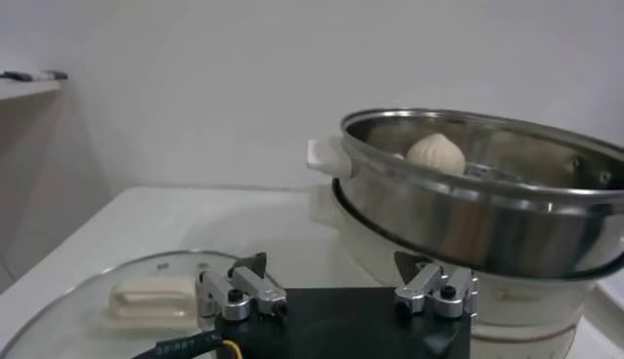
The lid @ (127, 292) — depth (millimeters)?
About 322 millimeters.
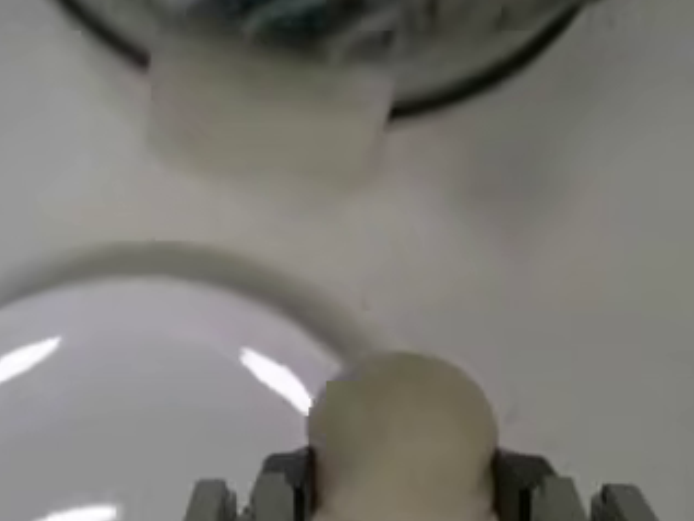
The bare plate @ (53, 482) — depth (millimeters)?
About 402 millimeters.
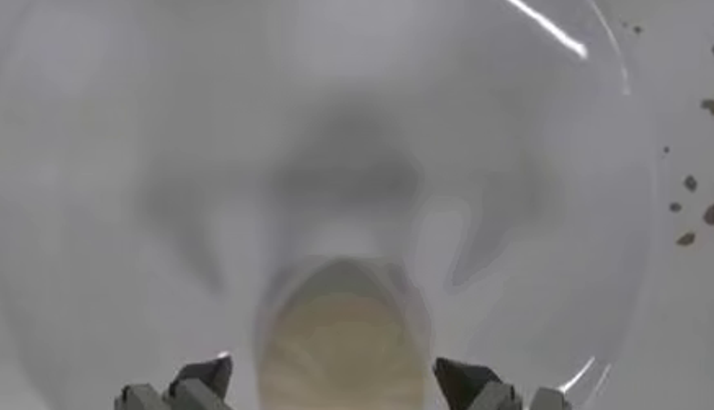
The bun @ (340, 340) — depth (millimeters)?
About 264 millimeters.
